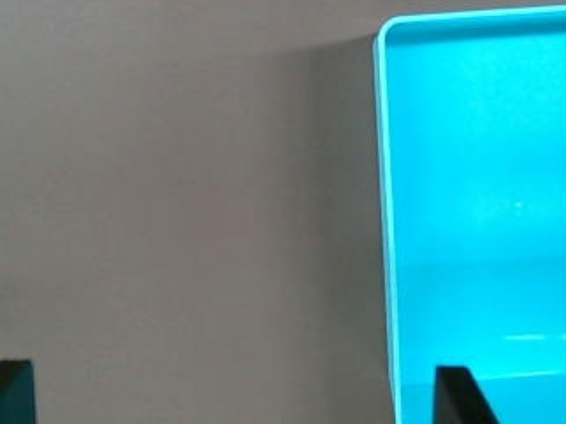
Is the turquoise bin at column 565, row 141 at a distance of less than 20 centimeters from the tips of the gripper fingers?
No.
